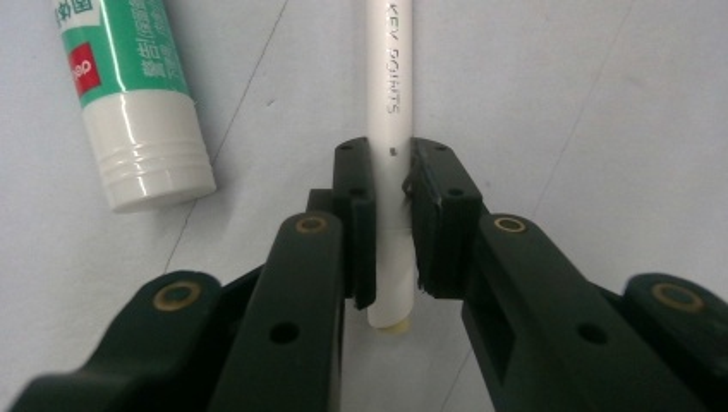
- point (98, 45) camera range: 8.5 cm
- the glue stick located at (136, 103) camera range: 8.6 cm
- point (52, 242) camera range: 11.2 cm
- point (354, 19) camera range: 10.8 cm
